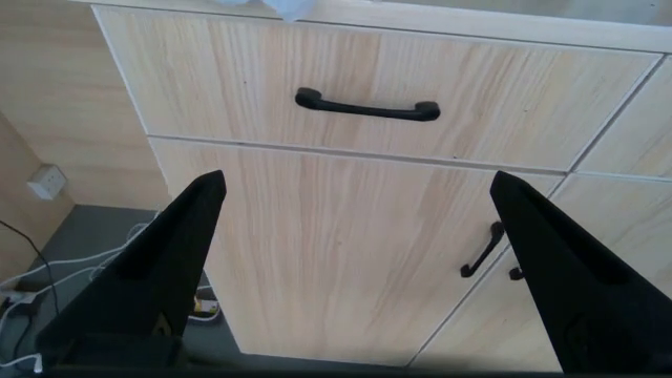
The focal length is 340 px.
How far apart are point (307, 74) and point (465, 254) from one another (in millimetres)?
324

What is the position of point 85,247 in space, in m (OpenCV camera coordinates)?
(-0.847, 0.161, 1.160)

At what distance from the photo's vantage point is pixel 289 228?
17.65 inches

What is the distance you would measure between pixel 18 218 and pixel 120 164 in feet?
1.077

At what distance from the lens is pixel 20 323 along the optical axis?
1.012 metres

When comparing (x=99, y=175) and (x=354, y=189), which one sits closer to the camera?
(x=354, y=189)

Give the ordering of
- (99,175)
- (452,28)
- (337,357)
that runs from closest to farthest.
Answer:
(452,28)
(337,357)
(99,175)

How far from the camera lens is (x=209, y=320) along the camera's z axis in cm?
103.9

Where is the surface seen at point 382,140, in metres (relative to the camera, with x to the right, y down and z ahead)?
(0.042, -0.054, 0.324)

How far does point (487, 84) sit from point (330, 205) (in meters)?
0.207

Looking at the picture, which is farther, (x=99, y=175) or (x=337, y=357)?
(x=99, y=175)

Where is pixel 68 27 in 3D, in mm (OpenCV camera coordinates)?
(-594, -379, 759)

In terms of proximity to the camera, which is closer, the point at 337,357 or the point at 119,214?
the point at 337,357

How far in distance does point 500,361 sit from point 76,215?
1.415 m

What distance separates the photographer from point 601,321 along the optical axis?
78mm

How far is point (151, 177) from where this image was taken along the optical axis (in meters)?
1.120

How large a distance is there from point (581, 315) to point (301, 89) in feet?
0.812

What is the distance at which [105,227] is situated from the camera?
120.6 centimetres

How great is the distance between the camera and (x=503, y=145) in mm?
320

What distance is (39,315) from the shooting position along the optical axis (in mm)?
1031

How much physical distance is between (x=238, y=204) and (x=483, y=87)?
28.9 cm

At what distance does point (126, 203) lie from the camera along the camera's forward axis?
4.051 ft

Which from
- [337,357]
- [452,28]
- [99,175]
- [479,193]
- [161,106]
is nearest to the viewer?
[452,28]
